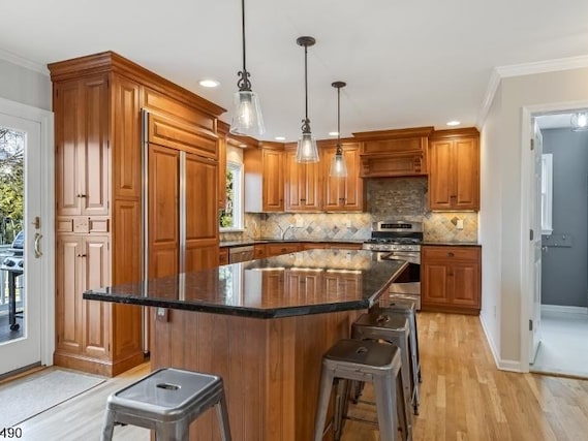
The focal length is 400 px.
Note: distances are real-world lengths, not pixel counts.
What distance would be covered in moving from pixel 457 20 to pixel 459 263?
3.32 metres

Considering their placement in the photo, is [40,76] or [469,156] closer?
[40,76]

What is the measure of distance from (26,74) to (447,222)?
5136mm

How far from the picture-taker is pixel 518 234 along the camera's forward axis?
315 centimetres

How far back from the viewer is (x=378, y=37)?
8.76 feet

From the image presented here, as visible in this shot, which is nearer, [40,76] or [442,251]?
[40,76]

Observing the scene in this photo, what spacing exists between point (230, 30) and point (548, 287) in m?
5.09

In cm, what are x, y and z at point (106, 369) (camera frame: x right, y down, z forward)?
(-139, 111, 296)

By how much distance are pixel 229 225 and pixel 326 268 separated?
3922mm

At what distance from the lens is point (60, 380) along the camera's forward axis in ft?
9.48

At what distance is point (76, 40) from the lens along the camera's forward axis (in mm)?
2731

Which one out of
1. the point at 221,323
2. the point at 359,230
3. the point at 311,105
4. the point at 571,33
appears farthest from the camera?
the point at 359,230

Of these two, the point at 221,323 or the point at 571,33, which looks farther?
the point at 571,33

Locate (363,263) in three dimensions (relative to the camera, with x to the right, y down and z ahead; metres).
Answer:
(0.45, 0.28, 2.56)

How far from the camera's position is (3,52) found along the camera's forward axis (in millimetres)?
2867

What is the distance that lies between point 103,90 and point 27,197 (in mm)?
1013

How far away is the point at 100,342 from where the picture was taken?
300cm

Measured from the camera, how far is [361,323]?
230 centimetres

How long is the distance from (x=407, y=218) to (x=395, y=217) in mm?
182

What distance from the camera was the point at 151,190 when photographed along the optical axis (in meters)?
3.28

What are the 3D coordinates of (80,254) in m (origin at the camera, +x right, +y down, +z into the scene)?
(-1.66, 0.27, 3.10)

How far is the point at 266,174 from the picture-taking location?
6219 mm

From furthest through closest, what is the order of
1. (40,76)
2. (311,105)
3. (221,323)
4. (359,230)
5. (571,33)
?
1. (359,230)
2. (311,105)
3. (40,76)
4. (571,33)
5. (221,323)
